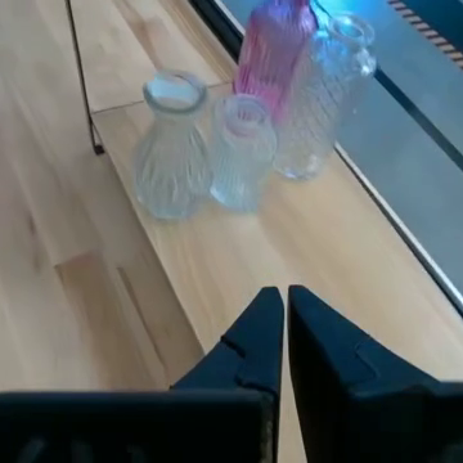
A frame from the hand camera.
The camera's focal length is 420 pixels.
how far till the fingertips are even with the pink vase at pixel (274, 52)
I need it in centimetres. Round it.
27

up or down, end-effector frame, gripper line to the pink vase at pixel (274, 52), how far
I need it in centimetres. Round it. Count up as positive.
7

